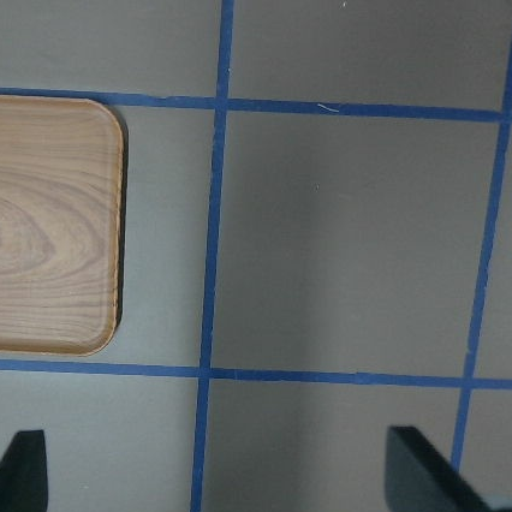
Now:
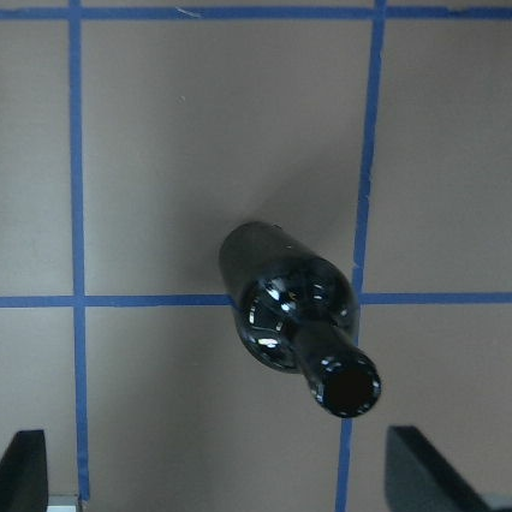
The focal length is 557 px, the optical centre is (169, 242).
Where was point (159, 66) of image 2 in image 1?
[297, 157]
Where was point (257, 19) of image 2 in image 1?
[393, 118]
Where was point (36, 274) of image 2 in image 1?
[165, 344]
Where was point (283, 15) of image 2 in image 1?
[416, 114]
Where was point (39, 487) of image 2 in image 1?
on the gripper
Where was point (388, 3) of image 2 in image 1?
out of view
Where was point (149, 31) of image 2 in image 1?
[291, 125]
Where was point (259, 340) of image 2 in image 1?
hidden
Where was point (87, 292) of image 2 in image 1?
[212, 364]
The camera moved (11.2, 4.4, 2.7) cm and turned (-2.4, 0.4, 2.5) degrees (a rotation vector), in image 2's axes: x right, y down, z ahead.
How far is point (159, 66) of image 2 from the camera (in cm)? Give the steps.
In image 1: (297, 157)
Lens distortion: small
Without the rotation = (297, 157) rotated by (2.4, -0.4, -2.5) degrees = (289, 128)
Parallax in x = 289 - 159 = 130 px
Pixels from centre = 289 - 169 = 120 px
Depth = (focal length · move right - pixels from centre · move ahead) / parallax = (557 · 11.2 - 120 · 2.7) / 130 = (6238.4 - 324) / 130 = 5914.4 / 130 = 45.5 cm
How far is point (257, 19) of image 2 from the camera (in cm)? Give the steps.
In image 1: (393, 118)
Lens distortion: small
Without the rotation = (393, 118) rotated by (2.4, -0.4, -2.5) degrees = (385, 84)
Parallax in x = 385 - 257 = 128 px
Pixels from centre = 385 - 169 = 216 px
Depth = (focal length · move right - pixels from centre · move ahead) / parallax = (557 · 11.2 - 216 · 2.7) / 128 = (6238.4 - 583.2) / 128 = 5655.2 / 128 = 44.2 cm
